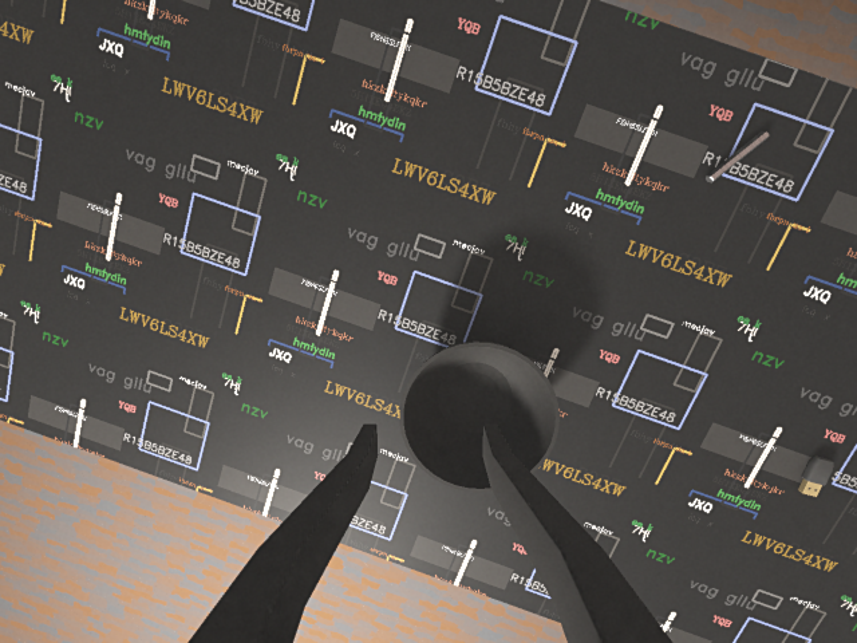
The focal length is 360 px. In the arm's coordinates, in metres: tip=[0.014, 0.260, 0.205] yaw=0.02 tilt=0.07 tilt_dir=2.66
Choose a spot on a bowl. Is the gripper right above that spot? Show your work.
Bowl: pixel (472, 402)
Spot straight below the gripper: (440, 359)
Gap right in the picture ≈ 0.027 m
Gap up in the picture ≈ -0.044 m
Picture right, in the arm's axes = (cos(yaw), sin(yaw)) = (cos(0.02), sin(0.02)) = (1.000, 0.020)
Picture up, in the arm's axes = (-sin(yaw), cos(yaw)) = (-0.020, 1.000)
Move = gap right · picture right + gap up · picture up = 0.027 · (1.000, 0.020) + (-0.044) · (-0.020, 1.000) = (0.028, -0.043) m
New position = tip + move = (0.014, 0.260) + (0.028, -0.043) = (0.042, 0.217) m
Distance to move = √(0.028² + (-0.043)²) = 0.051 m
Lined up (within 0.02 m)? 0.051 ≥ 0.02, so no
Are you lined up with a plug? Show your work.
Plug: pixel (816, 476)
Spot straight below the gripper: (440, 359)
Gap right in the picture ≈ 0.312 m
Gap up in the picture ≈ -0.100 m
Picture right, in the arm's axes = (cos(yaw), sin(yaw)) = (cos(0.02), sin(0.02)) = (1.000, 0.020)
Picture up, in the arm's axes = (-sin(yaw), cos(yaw)) = (-0.020, 1.000)
Move = gap right · picture right + gap up · picture up = 0.312 · (1.000, 0.020) + (-0.100) · (-0.020, 1.000) = (0.314, -0.094) m
New position = tip + move = (0.014, 0.260) + (0.314, -0.094) = (0.328, 0.166) m
Distance to move = √(0.314² + (-0.094)²) = 0.328 m
Lined up (within 0.02 m)? 0.328 ≥ 0.02, so no
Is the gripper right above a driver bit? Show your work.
Driver bit: pixel (737, 156)
Spot straight below the gripper: (440, 359)
Gap right in the picture ≈ 0.218 m
Gap up in the picture ≈ 0.153 m
Picture right, in the arm's axes = (cos(yaw), sin(yaw)) = (cos(0.02), sin(0.02)) = (1.000, 0.020)
Picture up, in the arm's axes = (-sin(yaw), cos(yaw)) = (-0.020, 1.000)
Move = gap right · picture right + gap up · picture up = 0.218 · (1.000, 0.020) + 0.153 · (-0.020, 1.000) = (0.215, 0.157) m
New position = tip + move = (0.014, 0.260) + (0.215, 0.157) = (0.229, 0.417) m
Distance to move = √(0.215² + 0.157²) = 0.266 m
Lined up (within 0.02 m)? 0.266 ≥ 0.02, so no
